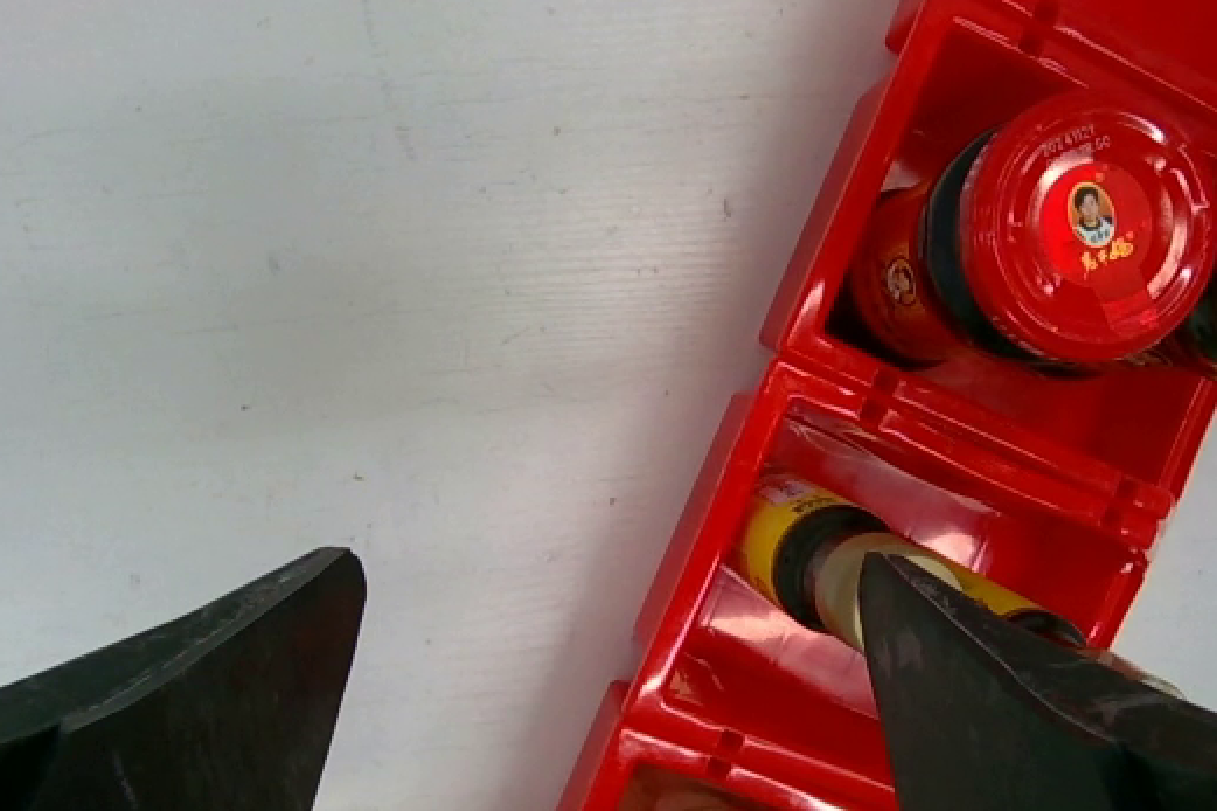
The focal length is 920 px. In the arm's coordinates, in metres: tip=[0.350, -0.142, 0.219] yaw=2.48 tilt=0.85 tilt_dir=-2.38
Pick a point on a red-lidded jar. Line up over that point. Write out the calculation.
Red-lidded jar: pixel (1059, 248)
Where the gripper would land: (546, 486)
Error right in the image ≈ 0.116 m
Error up in the image ≈ 0.066 m
Image right, in the arm's axes = (cos(yaw), sin(yaw)) = (cos(2.48), sin(2.48)) = (-0.789, 0.614)
Image up, in the arm's axes = (-sin(yaw), cos(yaw)) = (-0.614, -0.789)
Move = error right × image right + error up × image up = 0.116 × (-0.789, 0.614) + 0.066 × (-0.614, -0.789) = (-0.132, 0.019) m
New position = tip + move = (0.350, -0.142) + (-0.132, 0.019) = (0.218, -0.123) m
Length of the move = √((-0.132)² + 0.019²) = 0.133 m
Already lined up (within 0.02 m)? 0.133 ≥ 0.02, so no
